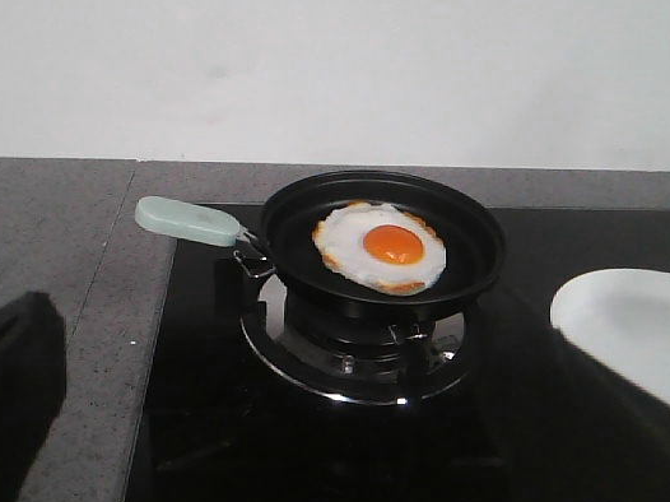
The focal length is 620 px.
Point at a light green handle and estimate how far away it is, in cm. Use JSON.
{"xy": [170, 217], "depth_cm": 37.4}
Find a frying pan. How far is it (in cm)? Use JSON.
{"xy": [470, 232], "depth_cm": 44.7}
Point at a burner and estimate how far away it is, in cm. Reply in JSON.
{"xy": [336, 357], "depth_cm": 41.8}
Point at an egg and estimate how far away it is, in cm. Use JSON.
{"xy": [380, 246], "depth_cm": 42.0}
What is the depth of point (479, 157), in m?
0.715
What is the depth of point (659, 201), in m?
0.667
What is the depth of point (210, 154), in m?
0.699
